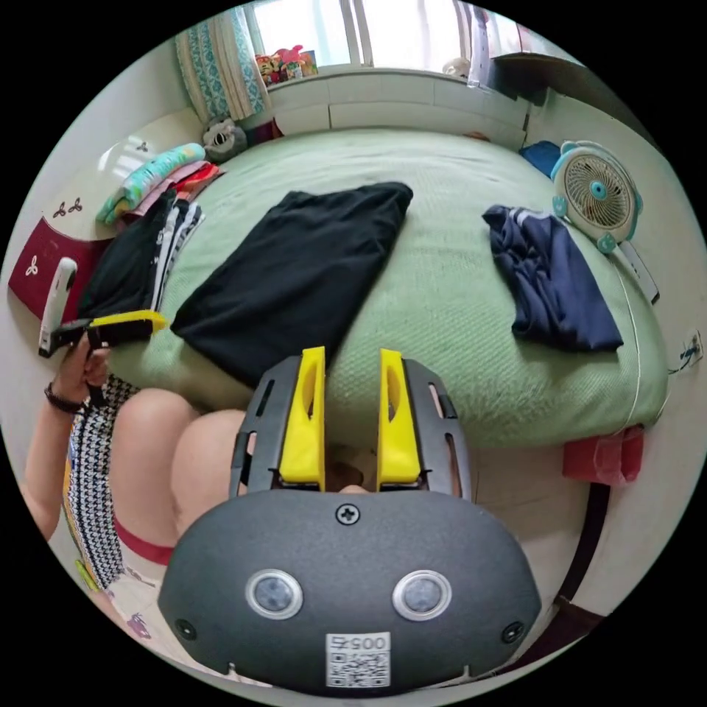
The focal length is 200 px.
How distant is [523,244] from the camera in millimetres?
226

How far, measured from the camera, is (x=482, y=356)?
0.21 m

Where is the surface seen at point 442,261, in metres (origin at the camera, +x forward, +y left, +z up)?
(0.268, -0.126, 0.140)

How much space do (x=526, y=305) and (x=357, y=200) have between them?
1.047 feet

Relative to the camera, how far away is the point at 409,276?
0.27 meters

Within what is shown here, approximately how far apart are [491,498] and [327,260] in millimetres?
865

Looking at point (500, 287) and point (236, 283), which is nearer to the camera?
point (500, 287)

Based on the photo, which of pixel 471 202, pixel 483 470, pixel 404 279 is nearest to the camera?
pixel 404 279

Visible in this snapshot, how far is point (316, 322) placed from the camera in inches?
9.60

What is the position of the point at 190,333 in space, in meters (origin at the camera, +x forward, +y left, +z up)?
(0.259, 0.259, 0.038)

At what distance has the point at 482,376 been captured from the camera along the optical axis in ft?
0.68

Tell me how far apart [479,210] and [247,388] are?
1.716 ft

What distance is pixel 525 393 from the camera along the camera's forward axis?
0.20 m

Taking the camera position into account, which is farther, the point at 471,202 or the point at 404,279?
the point at 471,202

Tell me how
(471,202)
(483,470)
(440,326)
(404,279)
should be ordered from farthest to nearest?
(483,470) → (471,202) → (404,279) → (440,326)

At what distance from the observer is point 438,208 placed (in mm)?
318

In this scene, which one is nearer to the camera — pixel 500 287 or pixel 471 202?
pixel 500 287

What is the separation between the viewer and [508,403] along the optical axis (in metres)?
0.20

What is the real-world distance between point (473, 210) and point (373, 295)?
0.30 meters

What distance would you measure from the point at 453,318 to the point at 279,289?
235 mm

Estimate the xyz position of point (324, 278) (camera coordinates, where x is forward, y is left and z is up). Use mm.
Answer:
(266, 43, 107)

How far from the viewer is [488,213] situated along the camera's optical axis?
26.0 centimetres

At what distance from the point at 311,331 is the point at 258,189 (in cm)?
56.7
